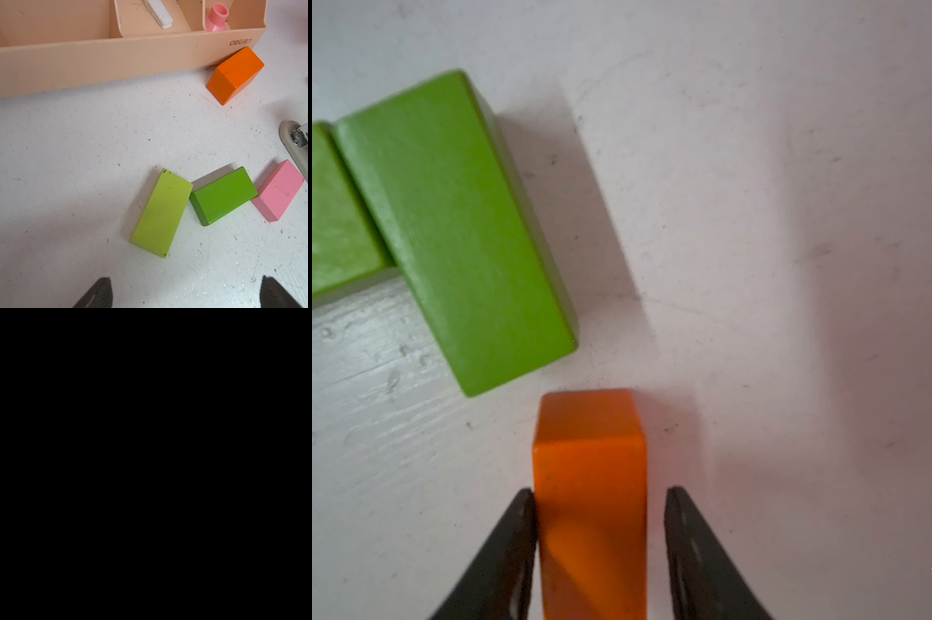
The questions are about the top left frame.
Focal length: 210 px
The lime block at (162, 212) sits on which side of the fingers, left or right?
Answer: Left
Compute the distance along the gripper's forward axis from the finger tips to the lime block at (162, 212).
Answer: 7.1 centimetres
